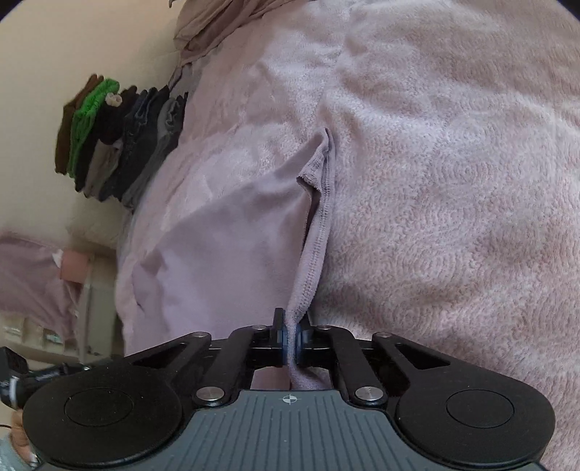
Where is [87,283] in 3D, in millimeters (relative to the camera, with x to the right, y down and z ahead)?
(-729, 112, 776)

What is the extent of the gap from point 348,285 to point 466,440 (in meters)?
0.101

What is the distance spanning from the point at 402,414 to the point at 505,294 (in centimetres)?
7.1

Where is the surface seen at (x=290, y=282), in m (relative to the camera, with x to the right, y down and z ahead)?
(0.000, 0.019, 0.172)

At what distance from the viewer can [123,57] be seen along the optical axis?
771mm

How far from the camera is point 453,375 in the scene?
6.0 centimetres

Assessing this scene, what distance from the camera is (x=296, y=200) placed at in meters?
0.194

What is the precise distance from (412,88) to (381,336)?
159 millimetres

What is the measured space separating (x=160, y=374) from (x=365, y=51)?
257 mm

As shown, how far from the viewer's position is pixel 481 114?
110 mm

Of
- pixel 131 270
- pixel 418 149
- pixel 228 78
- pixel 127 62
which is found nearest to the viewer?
pixel 418 149

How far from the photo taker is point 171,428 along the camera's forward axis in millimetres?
46

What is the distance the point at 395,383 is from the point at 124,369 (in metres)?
0.078

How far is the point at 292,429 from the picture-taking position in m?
0.048

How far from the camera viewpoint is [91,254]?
0.925 metres

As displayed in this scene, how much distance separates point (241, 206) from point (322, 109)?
11.4 centimetres

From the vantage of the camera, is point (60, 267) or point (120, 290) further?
point (60, 267)

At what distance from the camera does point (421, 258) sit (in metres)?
0.114

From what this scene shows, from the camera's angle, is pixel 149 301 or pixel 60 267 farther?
pixel 60 267

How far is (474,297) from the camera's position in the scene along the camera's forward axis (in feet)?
0.301

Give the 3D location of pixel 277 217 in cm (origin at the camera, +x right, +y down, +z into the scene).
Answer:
(-1.0, -2.7, 20.6)

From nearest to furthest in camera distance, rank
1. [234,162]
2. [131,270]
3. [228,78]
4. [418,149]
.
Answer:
[418,149], [234,162], [228,78], [131,270]

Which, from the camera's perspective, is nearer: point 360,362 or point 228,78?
point 360,362
